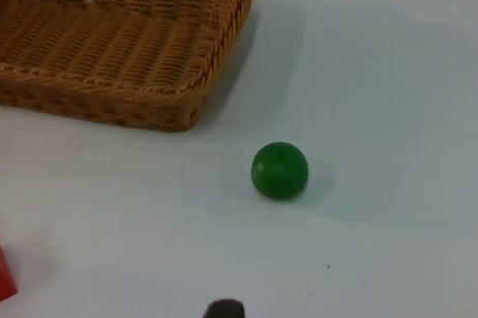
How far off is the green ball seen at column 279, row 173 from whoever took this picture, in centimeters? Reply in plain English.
The range from the camera to the green ball seen at column 279, row 173 is 45.5 centimeters.

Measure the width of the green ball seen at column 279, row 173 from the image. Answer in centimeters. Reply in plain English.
Edge to edge, the green ball seen at column 279, row 173 spans 4.1 centimeters.

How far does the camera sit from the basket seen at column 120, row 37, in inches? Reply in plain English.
The z-distance from the camera to the basket seen at column 120, row 37 is 23.7 inches.

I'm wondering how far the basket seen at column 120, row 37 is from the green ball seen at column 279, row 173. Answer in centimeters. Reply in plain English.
A string stretched from the green ball seen at column 279, row 173 to the basket seen at column 120, row 37 would measure 24.4 centimeters.

